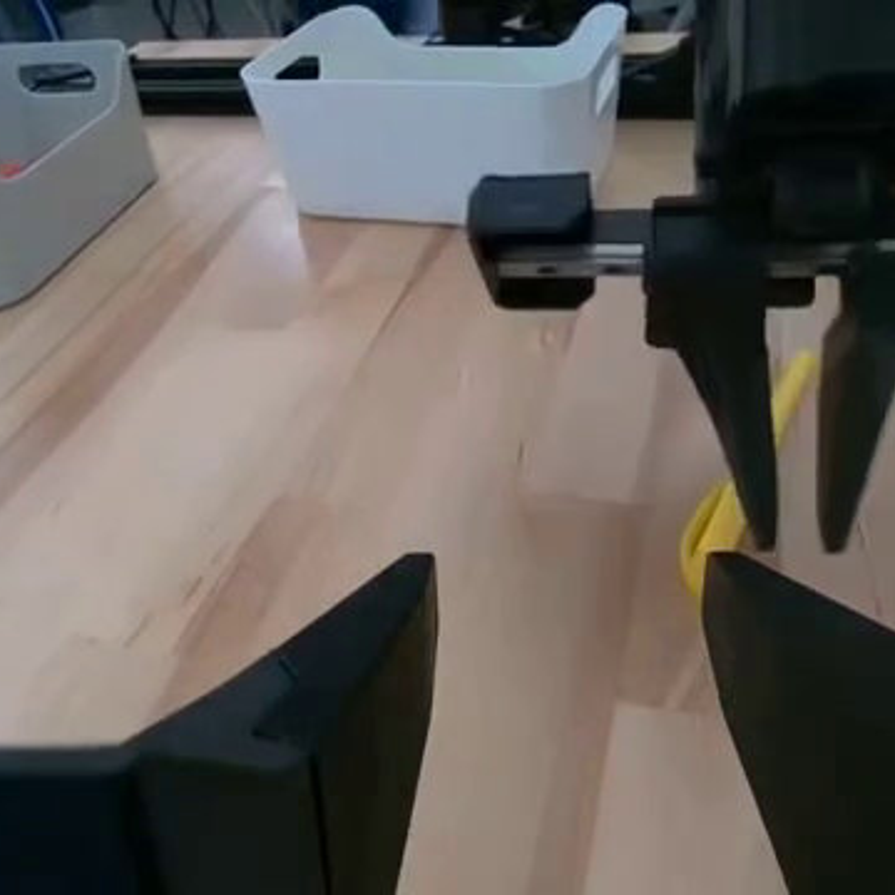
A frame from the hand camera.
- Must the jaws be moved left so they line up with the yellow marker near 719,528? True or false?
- false
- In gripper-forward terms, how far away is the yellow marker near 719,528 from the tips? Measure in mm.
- around 151 millimeters
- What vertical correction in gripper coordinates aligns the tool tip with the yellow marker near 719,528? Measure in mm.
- 61 millimeters down
